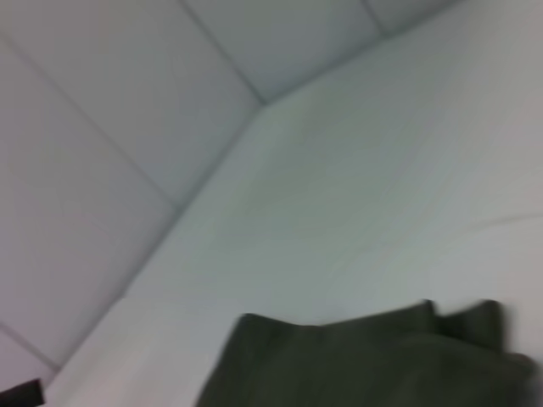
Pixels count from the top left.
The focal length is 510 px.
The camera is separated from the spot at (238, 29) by 45.4 in.
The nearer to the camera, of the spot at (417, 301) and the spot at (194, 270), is the spot at (417, 301).
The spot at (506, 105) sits 21.5 in from the camera.
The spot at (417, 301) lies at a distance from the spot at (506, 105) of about 10.2 in.
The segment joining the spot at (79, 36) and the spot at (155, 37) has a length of 6.6 in.
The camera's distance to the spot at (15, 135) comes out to 35.4 in.
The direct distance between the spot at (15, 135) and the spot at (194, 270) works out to 16.1 in.
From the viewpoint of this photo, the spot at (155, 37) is 43.8 in away.
